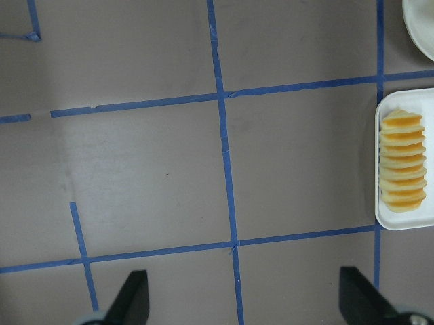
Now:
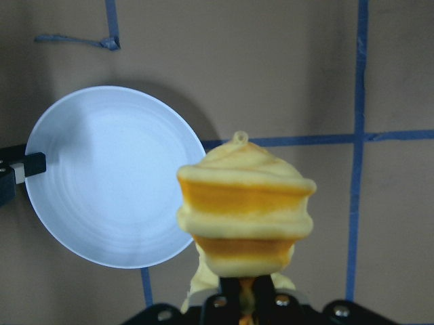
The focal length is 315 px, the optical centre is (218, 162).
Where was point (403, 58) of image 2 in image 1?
[241, 37]
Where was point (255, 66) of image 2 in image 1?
[141, 48]
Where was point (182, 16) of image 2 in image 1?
[84, 14]
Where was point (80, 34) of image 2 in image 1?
[11, 30]
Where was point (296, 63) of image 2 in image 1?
[169, 45]
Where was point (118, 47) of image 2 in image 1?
[40, 39]
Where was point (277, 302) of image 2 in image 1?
on the gripper
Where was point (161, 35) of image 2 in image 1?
[70, 28]
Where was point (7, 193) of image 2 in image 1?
moved
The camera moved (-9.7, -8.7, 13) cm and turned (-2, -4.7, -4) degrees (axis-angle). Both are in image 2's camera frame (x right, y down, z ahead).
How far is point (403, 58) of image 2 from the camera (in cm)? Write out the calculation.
In image 1: (241, 37)
Lens distortion: small
Corrected for the turn = (241, 37) rotated by (2, 4.7, 4) degrees = (277, 26)
Shift in x = 277 - 403 = -126 px
Pixels from centre = 277 - 218 = 59 px
Depth = (focal length * move right - pixels from centre * move ahead) / shift = (315 * (-9.7) - 59 * 13) / (-126) = (-3055.5 - 767) / (-126) = -3822.5 / (-126) = 30.3 cm
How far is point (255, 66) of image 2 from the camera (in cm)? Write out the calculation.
In image 1: (141, 48)
Lens distortion: small
Corrected for the turn = (141, 48) rotated by (2, 4.7, 4) degrees = (175, 33)
Shift in x = 175 - 255 = -80 px
Pixels from centre = 175 - 218 = -43 px
Depth = (focal length * move right - pixels from centre * move ahead) / shift = (315 * (-9.7) - (-43) * 13) / (-80) = (-3055.5 - (-559)) / (-80) = -2496.5 / (-80) = 31.2 cm
